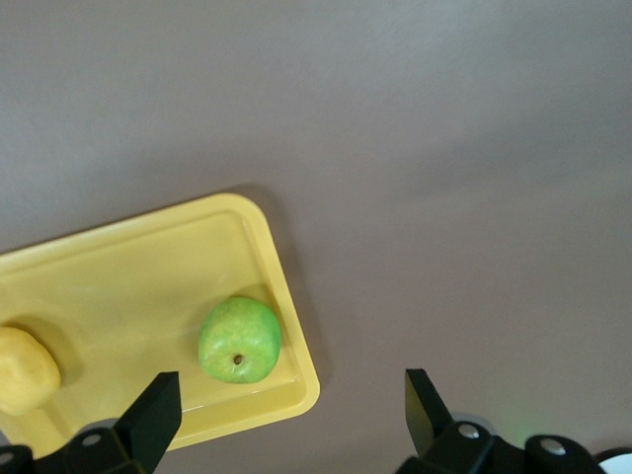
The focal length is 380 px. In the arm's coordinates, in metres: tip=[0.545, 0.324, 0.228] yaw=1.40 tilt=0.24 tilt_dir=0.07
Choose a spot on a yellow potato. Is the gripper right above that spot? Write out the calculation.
Yellow potato: at (30, 372)
Going straight down, the gripper lands at: (291, 220)
Gap right in the image ≈ -0.251 m
Gap up in the image ≈ -0.127 m
Image right, in the arm's axes = (cos(yaw), sin(yaw)) = (cos(1.40), sin(1.40)) = (0.170, 0.985)
Image up, in the arm's axes = (-sin(yaw), cos(yaw)) = (-0.985, 0.170)
Move = gap right × image right + gap up × image up = -0.251 × (0.170, 0.985) + (-0.127) × (-0.985, 0.170) = (0.082, -0.269) m
Goal = tip + move = (0.545, 0.324) + (0.082, -0.269) = (0.627, 0.055) m
Distance to move = √(0.082² + (-0.269)²) = 0.281 m
Lined up (within 0.02 m)? 0.281 ≥ 0.02, so no
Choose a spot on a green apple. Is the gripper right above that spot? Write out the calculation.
Green apple: at (240, 335)
Going straight down, the gripper lands at: (291, 220)
Gap right in the image ≈ -0.048 m
Gap up in the image ≈ -0.085 m
Image right, in the arm's axes = (cos(yaw), sin(yaw)) = (cos(1.40), sin(1.40)) = (0.170, 0.985)
Image up, in the arm's axes = (-sin(yaw), cos(yaw)) = (-0.985, 0.170)
Move = gap right × image right + gap up × image up = -0.048 × (0.170, 0.985) + (-0.085) × (-0.985, 0.170) = (0.076, -0.062) m
Goal = tip + move = (0.545, 0.324) + (0.076, -0.062) = (0.621, 0.262) m
Distance to move = √(0.076² + (-0.062)²) = 0.098 m
Lined up (within 0.02 m)? 0.098 ≥ 0.02, so no
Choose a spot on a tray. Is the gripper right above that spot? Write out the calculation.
Tray: at (117, 296)
Going straight down, the gripper lands at: (291, 220)
Gap right in the image ≈ -0.179 m
Gap up in the image ≈ -0.074 m
Image right, in the arm's axes = (cos(yaw), sin(yaw)) = (cos(1.40), sin(1.40)) = (0.170, 0.985)
Image up, in the arm's axes = (-sin(yaw), cos(yaw)) = (-0.985, 0.170)
Move = gap right × image right + gap up × image up = -0.179 × (0.170, 0.985) + (-0.074) × (-0.985, 0.170) = (0.042, -0.189) m
Goal = tip + move = (0.545, 0.324) + (0.042, -0.189) = (0.587, 0.135) m
Distance to move = √(0.042² + (-0.189)²) = 0.194 m
Lined up (within 0.02 m)? 0.194 ≥ 0.02, so no
